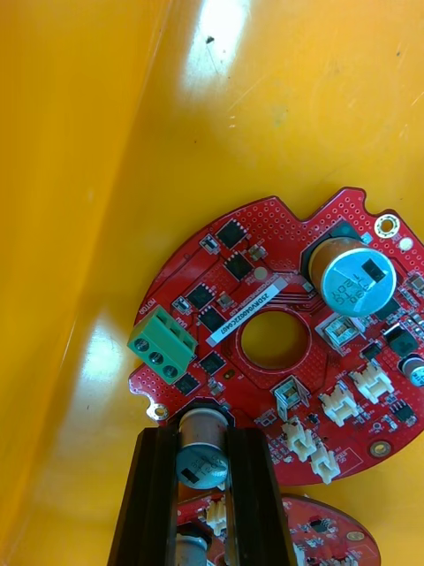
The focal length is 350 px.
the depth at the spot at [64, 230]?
9.0 cm.

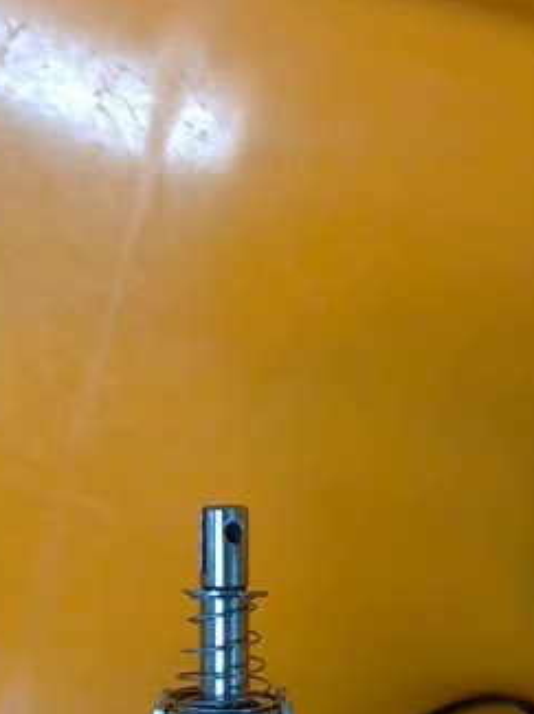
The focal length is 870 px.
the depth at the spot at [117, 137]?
16.4 cm.

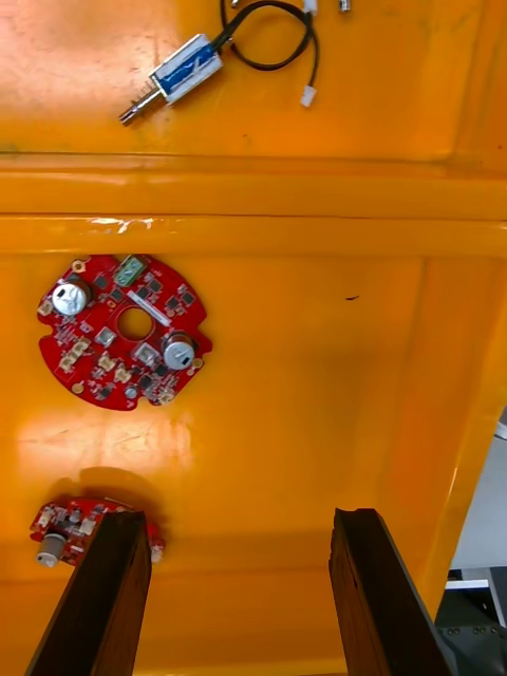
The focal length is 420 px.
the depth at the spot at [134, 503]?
29.4 cm.

